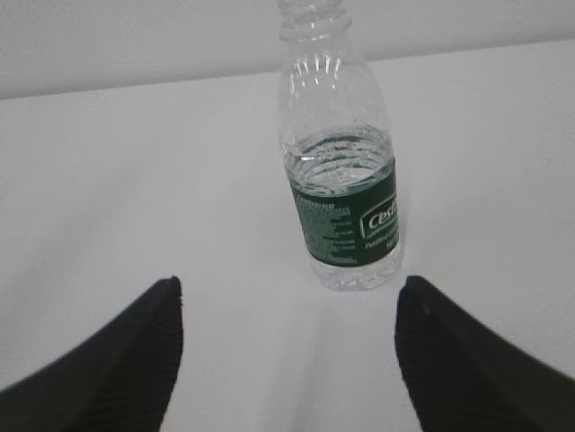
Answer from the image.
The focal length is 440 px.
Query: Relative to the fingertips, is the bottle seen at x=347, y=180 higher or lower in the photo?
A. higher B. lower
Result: A
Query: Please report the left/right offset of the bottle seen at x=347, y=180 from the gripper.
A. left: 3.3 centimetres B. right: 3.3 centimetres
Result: B
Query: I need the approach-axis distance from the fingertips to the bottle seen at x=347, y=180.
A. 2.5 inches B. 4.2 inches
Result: B
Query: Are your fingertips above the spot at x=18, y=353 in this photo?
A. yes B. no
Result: A
